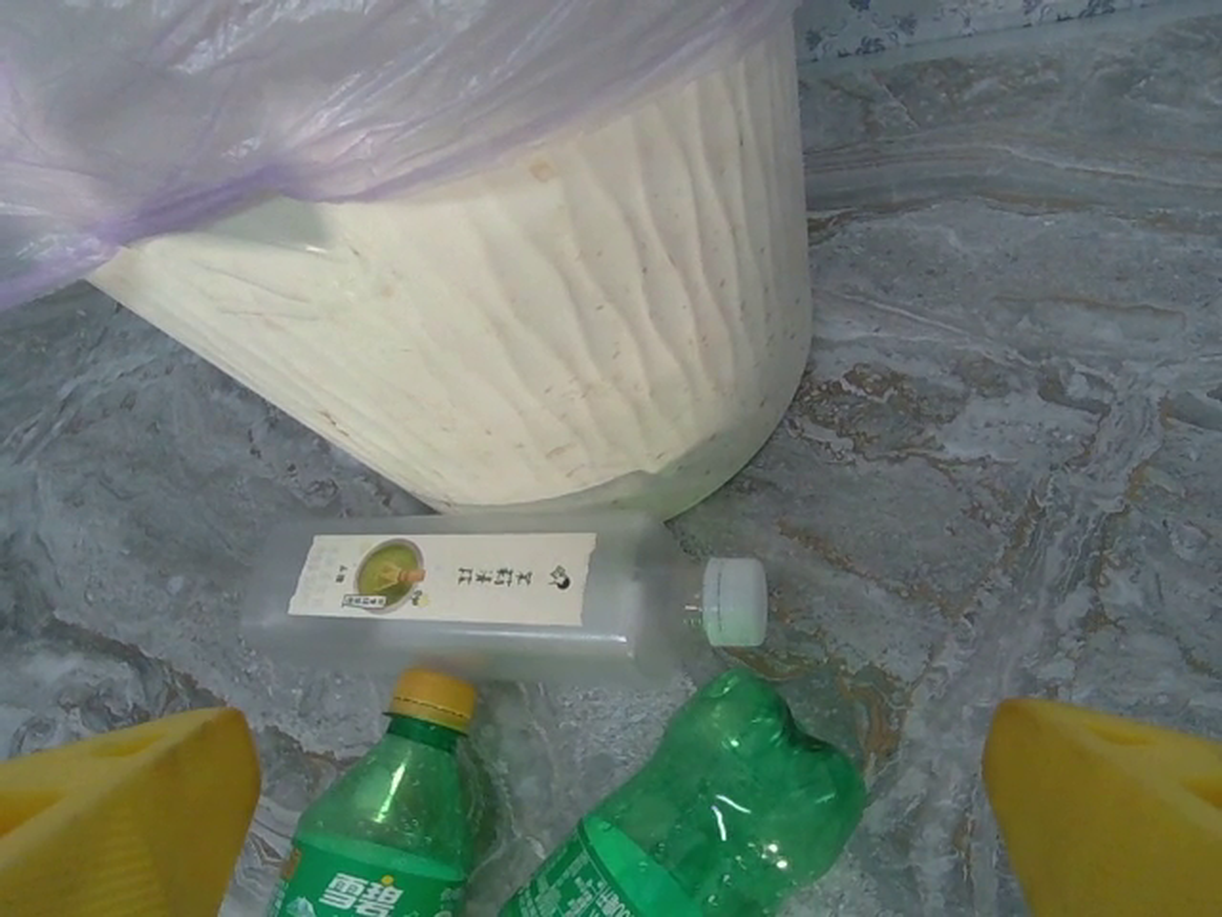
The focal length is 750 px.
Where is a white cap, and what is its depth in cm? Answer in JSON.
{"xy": [732, 598], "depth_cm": 24.7}
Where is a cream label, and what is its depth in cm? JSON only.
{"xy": [443, 574], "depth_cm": 27.1}
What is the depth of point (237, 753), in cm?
9.1
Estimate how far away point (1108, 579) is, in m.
0.251
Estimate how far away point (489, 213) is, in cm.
16.1
